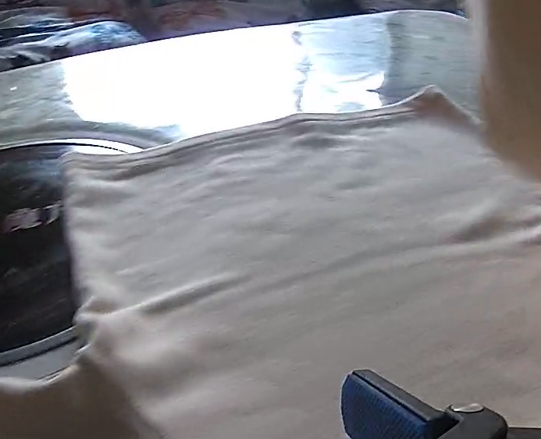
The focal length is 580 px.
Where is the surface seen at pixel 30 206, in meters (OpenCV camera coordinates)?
(-0.144, -0.008, 0.327)

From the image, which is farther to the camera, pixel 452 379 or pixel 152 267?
pixel 152 267

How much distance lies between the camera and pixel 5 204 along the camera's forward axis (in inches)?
12.99

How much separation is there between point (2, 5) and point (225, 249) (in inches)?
70.33

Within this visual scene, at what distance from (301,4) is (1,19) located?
3.544 ft

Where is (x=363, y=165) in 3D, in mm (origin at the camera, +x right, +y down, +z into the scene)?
(56, -32, 345)

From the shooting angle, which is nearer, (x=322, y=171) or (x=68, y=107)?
(x=322, y=171)

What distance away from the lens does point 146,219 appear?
0.993 ft

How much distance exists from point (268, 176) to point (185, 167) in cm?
5.4

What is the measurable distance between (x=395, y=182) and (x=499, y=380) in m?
0.15

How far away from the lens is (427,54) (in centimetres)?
57.2

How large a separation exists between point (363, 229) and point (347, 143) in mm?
97

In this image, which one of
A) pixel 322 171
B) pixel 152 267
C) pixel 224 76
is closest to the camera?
pixel 152 267

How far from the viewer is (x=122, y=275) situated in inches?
10.18

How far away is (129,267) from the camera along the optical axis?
0.26 meters

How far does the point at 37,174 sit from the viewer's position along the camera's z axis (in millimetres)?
361

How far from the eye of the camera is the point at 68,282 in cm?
26.5

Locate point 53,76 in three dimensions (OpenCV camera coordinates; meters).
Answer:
(-0.214, -0.147, 0.539)

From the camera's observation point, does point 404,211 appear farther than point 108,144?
No

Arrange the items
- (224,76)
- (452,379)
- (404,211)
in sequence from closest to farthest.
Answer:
(452,379) → (404,211) → (224,76)

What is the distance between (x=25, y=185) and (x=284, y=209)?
172 mm

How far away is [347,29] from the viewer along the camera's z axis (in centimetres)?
65.4

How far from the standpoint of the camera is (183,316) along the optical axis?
9.19 inches
